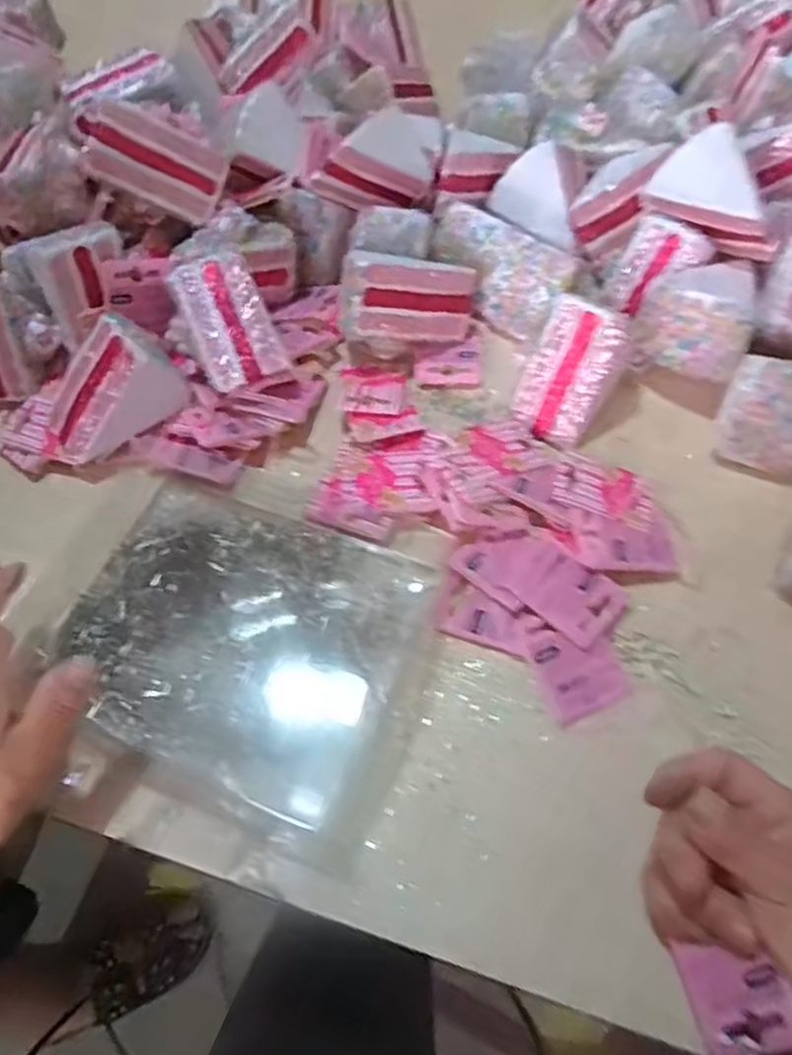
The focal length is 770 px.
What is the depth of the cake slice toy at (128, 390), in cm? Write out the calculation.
Opposite edges: (151, 336), (65, 464)
Actual size ≈ 10.2 cm
Apparent size = √((151 - 65)² + (464 - 336)²) = 154 px
Distance = focal length × actual size / apparent size = 770 × 10.2 / 154 = 51.0 cm
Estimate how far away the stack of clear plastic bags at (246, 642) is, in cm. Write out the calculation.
Opposite edges: (64, 618), (413, 729)
Actual size ≈ 21.4 cm
Apparent size = √((413 - 64)² + (729 - 618)²) = 366 px
Distance = focal length × actual size / apparent size = 770 × 21.4 / 366 = 45.0 cm
